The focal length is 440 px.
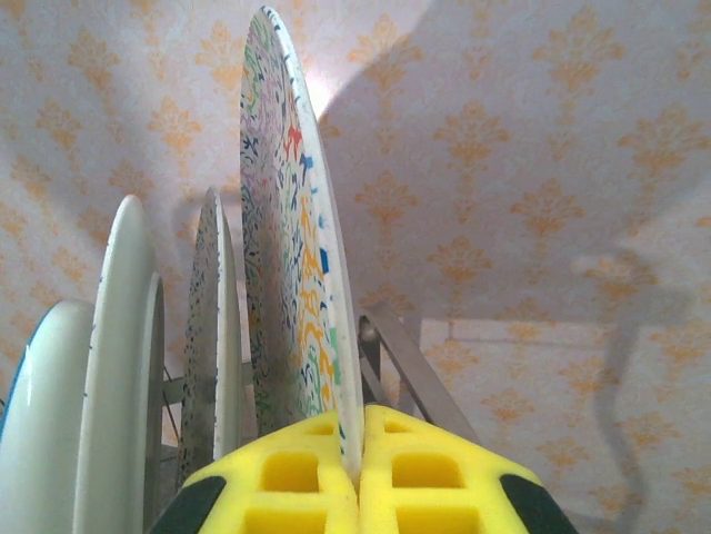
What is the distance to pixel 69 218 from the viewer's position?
52.7 cm

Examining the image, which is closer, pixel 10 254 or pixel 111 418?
pixel 111 418

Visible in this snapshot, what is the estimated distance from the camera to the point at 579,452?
503mm

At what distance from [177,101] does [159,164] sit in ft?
0.24

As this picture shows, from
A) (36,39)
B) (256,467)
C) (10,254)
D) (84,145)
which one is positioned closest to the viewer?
(256,467)

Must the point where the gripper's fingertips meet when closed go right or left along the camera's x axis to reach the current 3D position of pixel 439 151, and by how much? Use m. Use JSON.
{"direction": "right", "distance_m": 0.068}

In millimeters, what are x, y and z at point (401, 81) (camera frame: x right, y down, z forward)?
(34, -147, 351)

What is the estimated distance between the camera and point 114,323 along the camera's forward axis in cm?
14.6

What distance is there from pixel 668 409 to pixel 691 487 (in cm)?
12.4

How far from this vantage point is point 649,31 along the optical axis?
29.3cm

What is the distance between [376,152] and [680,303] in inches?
11.89

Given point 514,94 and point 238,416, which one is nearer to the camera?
point 238,416

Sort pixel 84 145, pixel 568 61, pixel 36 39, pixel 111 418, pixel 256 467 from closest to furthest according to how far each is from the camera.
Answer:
pixel 256 467, pixel 111 418, pixel 568 61, pixel 36 39, pixel 84 145

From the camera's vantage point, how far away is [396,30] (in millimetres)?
333

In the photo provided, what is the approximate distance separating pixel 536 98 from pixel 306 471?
338 millimetres

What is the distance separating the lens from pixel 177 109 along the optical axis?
415 millimetres

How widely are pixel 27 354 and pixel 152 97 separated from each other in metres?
0.31

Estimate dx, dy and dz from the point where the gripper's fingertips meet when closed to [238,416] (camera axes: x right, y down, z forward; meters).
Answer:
(-0.039, 0.014, 0.046)

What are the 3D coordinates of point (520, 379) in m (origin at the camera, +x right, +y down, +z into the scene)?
(0.175, 0.127, 0.473)

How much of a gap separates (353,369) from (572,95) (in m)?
0.33

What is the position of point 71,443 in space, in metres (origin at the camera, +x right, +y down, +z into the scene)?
(-0.119, 0.074, 0.178)

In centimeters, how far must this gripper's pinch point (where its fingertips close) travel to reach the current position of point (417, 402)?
19.5

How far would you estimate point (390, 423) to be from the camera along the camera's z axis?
0.08m

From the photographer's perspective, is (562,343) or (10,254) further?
(10,254)

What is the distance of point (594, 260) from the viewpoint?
15.11 inches

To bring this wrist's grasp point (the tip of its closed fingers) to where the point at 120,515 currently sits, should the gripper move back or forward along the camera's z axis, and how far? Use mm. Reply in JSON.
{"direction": "forward", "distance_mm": 45}

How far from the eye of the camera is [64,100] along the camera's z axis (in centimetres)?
44.2
